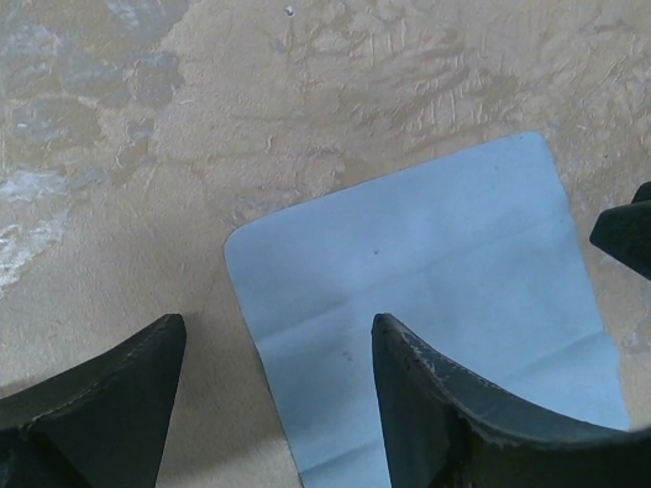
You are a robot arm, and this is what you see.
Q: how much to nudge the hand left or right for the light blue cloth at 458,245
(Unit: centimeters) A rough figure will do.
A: 7cm to the right
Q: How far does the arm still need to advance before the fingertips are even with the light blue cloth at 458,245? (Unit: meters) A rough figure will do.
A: ~0.04m
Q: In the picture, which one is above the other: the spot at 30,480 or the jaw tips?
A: the jaw tips
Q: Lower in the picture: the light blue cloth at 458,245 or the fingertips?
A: the fingertips
